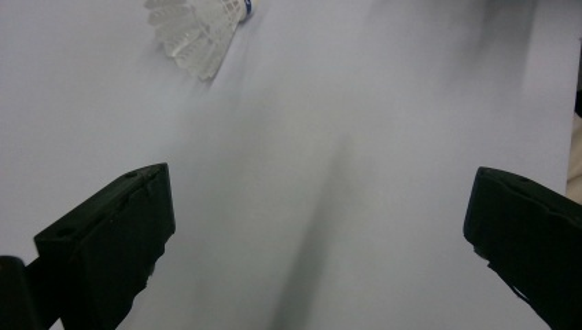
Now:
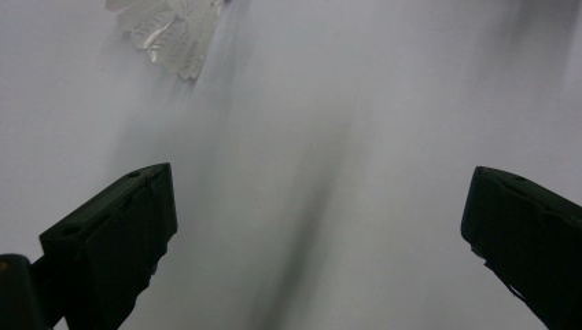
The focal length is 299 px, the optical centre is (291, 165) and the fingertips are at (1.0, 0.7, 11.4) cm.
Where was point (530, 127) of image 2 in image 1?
[497, 126]
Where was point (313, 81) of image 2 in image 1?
[310, 85]
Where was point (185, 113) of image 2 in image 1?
[201, 107]
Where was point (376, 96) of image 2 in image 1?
[363, 98]
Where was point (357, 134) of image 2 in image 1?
[347, 129]
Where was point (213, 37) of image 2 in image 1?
[229, 49]
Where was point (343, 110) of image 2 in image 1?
[335, 109]
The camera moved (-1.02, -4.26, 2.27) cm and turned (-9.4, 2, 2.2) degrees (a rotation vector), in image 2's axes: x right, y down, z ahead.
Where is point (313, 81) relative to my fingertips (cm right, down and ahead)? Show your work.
In image 1: (310, 85)
Lens distortion: small
With the camera's turn undone = (310, 85) rotated by (9.4, -2, -2.2) degrees = (296, 29)
Shift in y = 29 - 81 = -52 px
Pixels from centre = 29 - 165 = -136 px
Depth = (focal length · move down - pixels from centre · move ahead) / shift = (299 · (-4.26) - (-136) · 2.27) / (-52) = (-1273.74 - (-308.72)) / (-52) = -965.02 / (-52) = 18.6 cm
Right of the camera = (x - centre x) · depth / focal length = (313 - 291) · 18.6 / 299 = 1.4 cm
Down from the camera = (y - centre y) · depth / focal length = (81 - 165) · 18.6 / 299 = -5.2 cm
From the fingertips = (right, down, depth) - fingertips = (1.4, -5.2, 18.6) - (1.0, 0.7, 11.4) = (0.4, -5.9, 7.2) cm
Is that point where the fingertips would close? no
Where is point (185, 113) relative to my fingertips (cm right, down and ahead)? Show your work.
In image 1: (201, 107)
Lens distortion: small
With the camera's turn undone = (201, 107) rotated by (9.4, -2, -2.2) degrees = (182, 57)
Shift in y = 57 - 113 = -56 px
Pixels from centre = 57 - 165 = -108 px
Depth = (focal length · move down - pixels from centre · move ahead) / shift = (299 · (-4.26) - (-108) · 2.27) / (-56) = (-1273.74 - (-245.16)) / (-56) = -1028.58 / (-56) = 18.4 cm
Right of the camera = (x - centre x) · depth / focal length = (185 - 291) · 18.4 / 299 = -6.5 cm
Down from the camera = (y - centre y) · depth / focal length = (113 - 165) · 18.4 / 299 = -3.2 cm
From the fingertips = (right, down, depth) - fingertips = (-6.5, -3.2, 18.4) - (1.0, 0.7, 11.4) = (-7.5, -3.9, 7.0) cm
Is that point where the fingertips would close? no
